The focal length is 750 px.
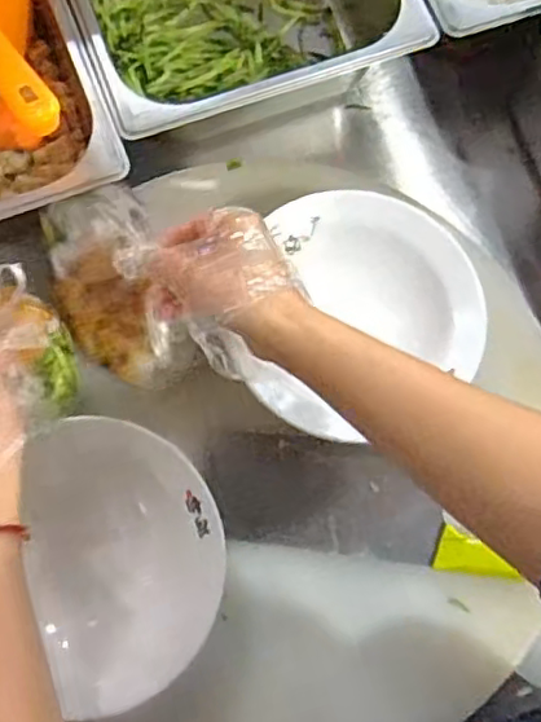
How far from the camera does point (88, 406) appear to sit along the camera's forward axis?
1.899 ft

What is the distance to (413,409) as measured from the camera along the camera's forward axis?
0.397 m

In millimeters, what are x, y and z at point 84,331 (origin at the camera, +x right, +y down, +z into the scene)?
(-144, -23, 564)

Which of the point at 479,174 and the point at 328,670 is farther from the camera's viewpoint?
the point at 479,174

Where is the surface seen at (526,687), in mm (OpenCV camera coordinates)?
(177, 228, 577)

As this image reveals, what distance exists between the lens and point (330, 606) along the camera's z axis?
0.586m

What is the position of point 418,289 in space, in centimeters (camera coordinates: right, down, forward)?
(11.3, -5.8, 60.1)

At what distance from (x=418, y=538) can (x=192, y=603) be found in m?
0.176

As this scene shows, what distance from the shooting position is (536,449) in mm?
372

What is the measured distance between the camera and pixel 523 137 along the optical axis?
667 millimetres

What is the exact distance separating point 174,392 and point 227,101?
0.235m

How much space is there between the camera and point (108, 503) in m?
0.559

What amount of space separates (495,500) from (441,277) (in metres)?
0.245

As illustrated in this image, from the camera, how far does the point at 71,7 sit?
1.849 ft

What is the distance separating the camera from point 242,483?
0.584 metres

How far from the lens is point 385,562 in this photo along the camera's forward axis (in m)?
0.587

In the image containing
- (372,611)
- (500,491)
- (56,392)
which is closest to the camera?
(500,491)

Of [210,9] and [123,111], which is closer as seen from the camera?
[123,111]

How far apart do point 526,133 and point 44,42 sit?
1.405 ft

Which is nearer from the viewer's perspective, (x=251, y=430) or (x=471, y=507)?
(x=471, y=507)

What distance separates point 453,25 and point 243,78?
0.576 feet

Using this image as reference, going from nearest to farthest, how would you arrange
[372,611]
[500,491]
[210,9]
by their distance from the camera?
1. [500,491]
2. [372,611]
3. [210,9]

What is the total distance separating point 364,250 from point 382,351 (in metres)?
0.213
